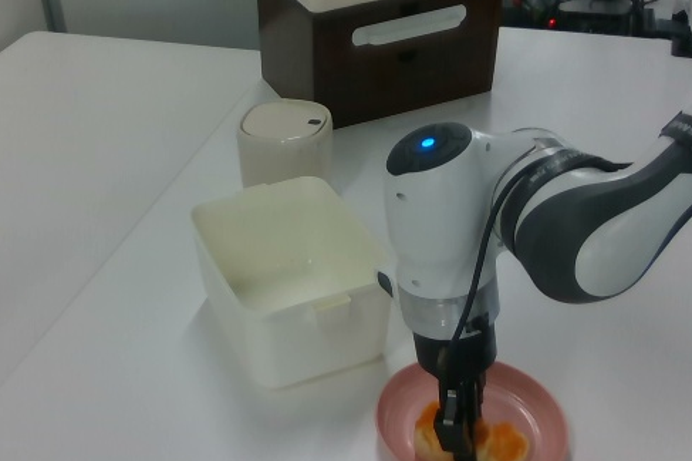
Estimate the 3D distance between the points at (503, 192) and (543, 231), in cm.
7.0
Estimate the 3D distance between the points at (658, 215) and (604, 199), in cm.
4.3
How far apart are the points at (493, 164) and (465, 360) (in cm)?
18.6
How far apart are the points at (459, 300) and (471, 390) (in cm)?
12.8
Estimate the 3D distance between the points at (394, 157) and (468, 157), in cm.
6.1
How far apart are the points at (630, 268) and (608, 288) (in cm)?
2.1
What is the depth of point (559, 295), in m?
0.66
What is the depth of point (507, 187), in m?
0.70
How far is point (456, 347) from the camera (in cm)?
77.2
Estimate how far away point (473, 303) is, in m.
0.74
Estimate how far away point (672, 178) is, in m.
0.63
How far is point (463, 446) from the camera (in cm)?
81.0
